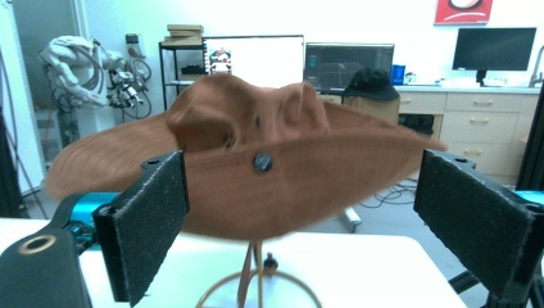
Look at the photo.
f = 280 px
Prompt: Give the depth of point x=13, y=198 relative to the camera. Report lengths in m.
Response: It's 1.201 meters away.

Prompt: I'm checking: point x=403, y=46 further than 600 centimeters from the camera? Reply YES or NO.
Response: NO

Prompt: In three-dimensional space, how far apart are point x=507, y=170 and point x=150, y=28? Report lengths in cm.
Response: Somewhere around 375.2 centimeters.

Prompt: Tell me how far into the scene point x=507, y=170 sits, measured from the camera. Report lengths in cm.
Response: About 246.9 centimeters.

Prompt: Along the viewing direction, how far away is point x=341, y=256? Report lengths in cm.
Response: I'd estimate 46.8 centimeters.

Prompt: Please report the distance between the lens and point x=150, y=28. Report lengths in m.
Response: I'd estimate 2.984 meters.

